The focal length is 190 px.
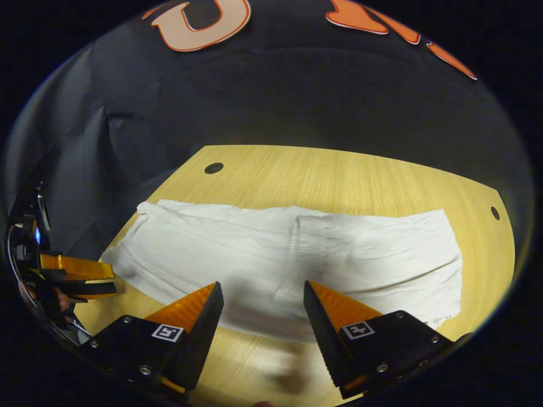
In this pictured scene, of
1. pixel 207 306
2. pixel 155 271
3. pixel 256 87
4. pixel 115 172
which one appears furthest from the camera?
pixel 115 172

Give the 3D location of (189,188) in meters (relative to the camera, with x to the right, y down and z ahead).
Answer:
(-0.231, -0.049, 0.472)

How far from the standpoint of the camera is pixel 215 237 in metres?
0.298

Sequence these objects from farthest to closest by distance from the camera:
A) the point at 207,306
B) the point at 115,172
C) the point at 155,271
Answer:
the point at 115,172, the point at 155,271, the point at 207,306

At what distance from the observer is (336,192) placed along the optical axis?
376 mm

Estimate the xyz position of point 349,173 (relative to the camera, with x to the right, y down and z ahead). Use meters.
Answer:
(0.193, -0.083, 0.410)

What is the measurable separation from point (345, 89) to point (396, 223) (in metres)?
0.327

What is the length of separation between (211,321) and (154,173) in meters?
0.801

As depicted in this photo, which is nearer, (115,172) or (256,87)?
(256,87)

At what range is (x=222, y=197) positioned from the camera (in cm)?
41.6

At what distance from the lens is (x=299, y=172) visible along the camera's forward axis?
0.438 m

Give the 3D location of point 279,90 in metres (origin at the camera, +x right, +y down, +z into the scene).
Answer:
(0.024, -0.311, 0.361)

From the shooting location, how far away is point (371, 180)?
383 millimetres

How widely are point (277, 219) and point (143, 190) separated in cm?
70.3

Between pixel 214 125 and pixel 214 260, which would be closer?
pixel 214 260

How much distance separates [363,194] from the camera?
35.7 centimetres

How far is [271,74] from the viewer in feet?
1.060

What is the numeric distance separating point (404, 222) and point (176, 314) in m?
0.343

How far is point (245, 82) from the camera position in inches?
14.19

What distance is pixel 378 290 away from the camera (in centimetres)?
18.1

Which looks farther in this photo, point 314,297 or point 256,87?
point 256,87

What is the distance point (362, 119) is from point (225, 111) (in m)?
0.379

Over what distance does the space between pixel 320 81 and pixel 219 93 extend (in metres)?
0.279
